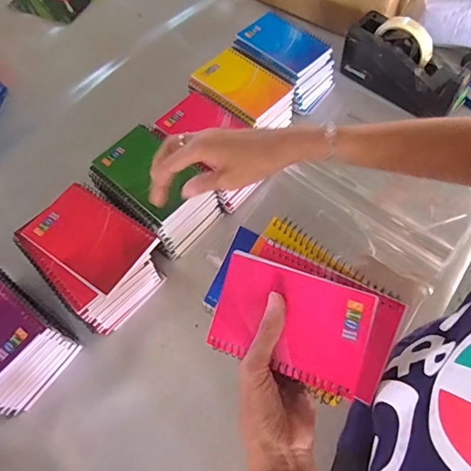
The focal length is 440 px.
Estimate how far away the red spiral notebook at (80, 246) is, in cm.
49.6
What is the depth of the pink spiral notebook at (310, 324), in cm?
36.7
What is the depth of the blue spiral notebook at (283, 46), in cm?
69.9
